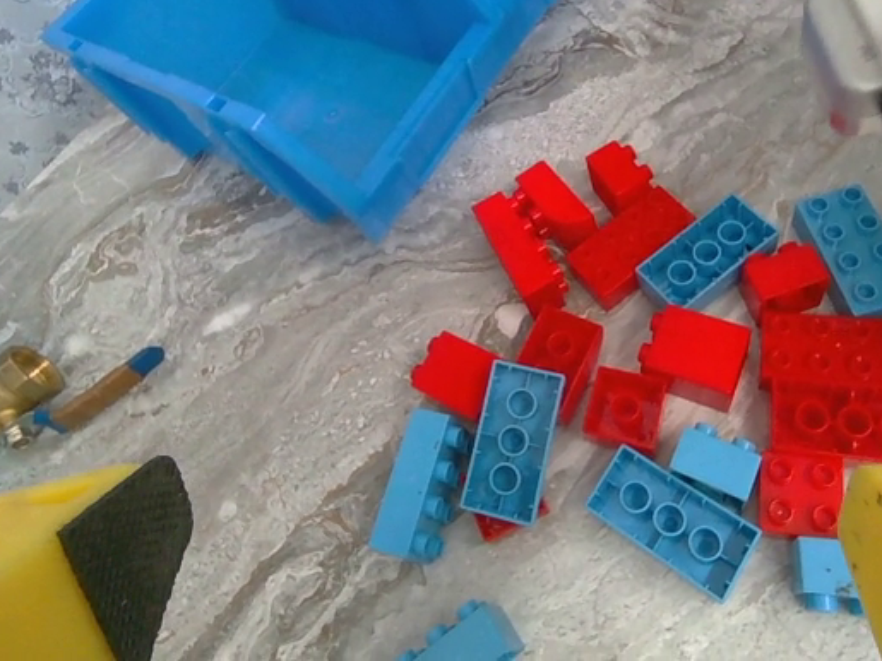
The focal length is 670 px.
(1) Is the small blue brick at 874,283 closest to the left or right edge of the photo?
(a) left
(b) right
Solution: (b) right
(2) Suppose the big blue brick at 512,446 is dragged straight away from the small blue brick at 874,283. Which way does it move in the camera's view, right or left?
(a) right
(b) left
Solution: (b) left
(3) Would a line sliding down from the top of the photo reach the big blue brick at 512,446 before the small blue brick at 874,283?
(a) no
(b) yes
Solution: (a) no
